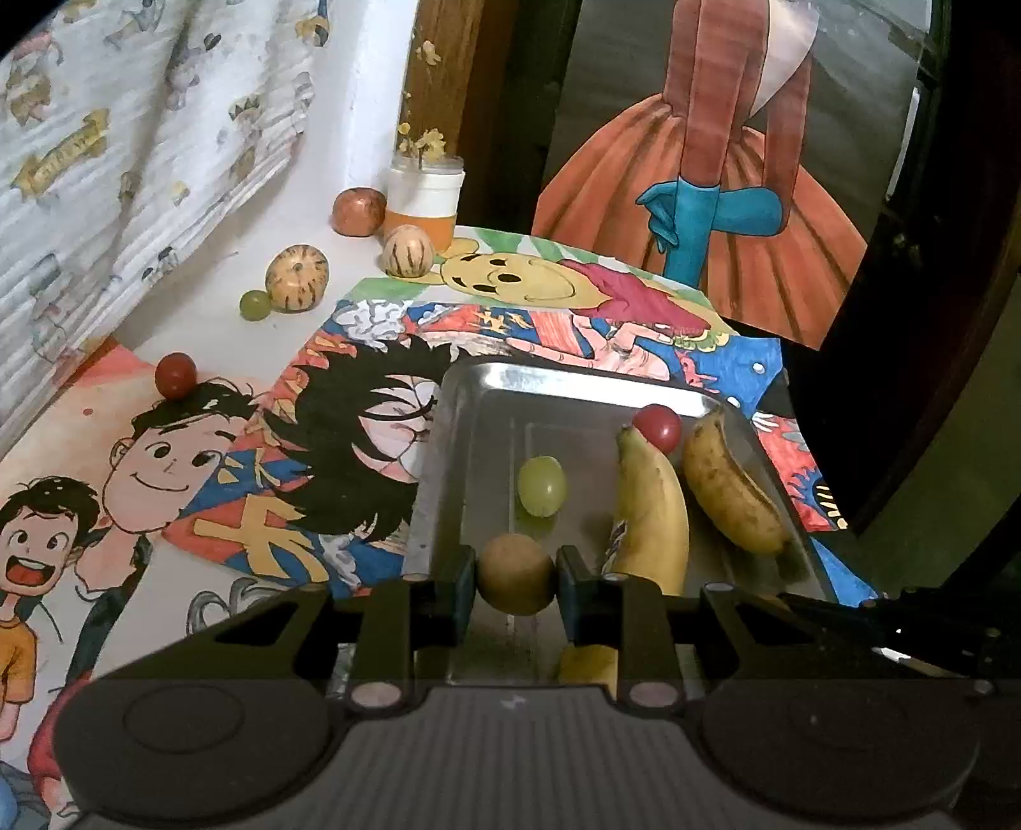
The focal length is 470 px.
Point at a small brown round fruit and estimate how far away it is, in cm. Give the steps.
Position in the image: (514, 572)
Opposite edges: (515, 532), (515, 615)
Size in the image = 615 - 532 = 83 px
Real size ≈ 2.5 cm
Depth = focal length * real size / size in the image = 470 * 2.5 / 83 = 14.2 cm
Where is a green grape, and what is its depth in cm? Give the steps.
Position in the image: (540, 484)
Opposite edges: (541, 456), (541, 518)
Size in the image = 518 - 456 = 62 px
Real size ≈ 2.9 cm
Depth = focal length * real size / size in the image = 470 * 2.9 / 62 = 22.0 cm
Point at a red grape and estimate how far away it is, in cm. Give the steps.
Position in the image: (658, 428)
Opposite edges: (639, 410), (680, 441)
Size in the image = sqrt((680 - 639)^2 + (441 - 410)^2) = 51 px
Real size ≈ 3.0 cm
Depth = focal length * real size / size in the image = 470 * 3.0 / 51 = 27.6 cm
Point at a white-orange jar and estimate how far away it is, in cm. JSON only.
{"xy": [424, 197], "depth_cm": 43.0}
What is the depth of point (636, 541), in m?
0.183
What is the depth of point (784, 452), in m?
0.303
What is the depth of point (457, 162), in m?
0.437
